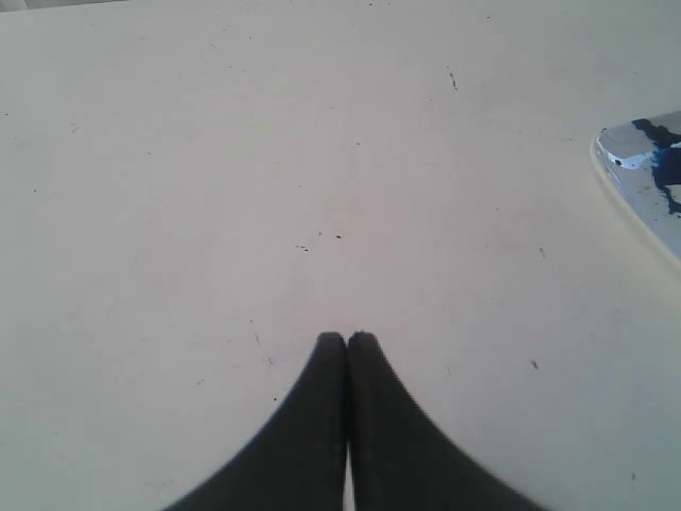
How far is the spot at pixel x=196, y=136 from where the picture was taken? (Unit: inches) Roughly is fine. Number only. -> 16
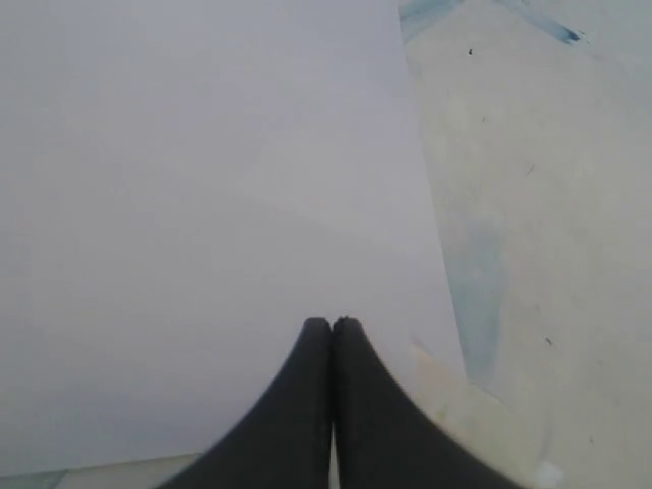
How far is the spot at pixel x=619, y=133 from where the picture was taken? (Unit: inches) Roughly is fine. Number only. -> 11
